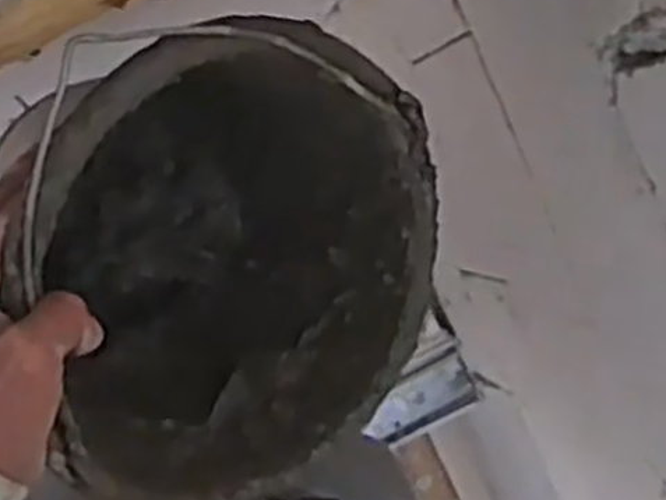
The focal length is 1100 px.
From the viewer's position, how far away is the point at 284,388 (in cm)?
61.4

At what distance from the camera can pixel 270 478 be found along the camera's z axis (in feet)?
1.856

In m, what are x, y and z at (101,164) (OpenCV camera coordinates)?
(-0.135, -0.050, 0.624)

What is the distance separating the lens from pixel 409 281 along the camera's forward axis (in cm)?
60.2

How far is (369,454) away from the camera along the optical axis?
0.791 metres

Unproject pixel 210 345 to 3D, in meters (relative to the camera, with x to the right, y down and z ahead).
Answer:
(-0.076, 0.058, 0.659)

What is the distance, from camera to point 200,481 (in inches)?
21.81

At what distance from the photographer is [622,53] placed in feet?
2.186

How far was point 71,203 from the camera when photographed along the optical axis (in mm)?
608

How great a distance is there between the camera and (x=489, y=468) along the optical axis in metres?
1.713

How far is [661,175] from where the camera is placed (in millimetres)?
687
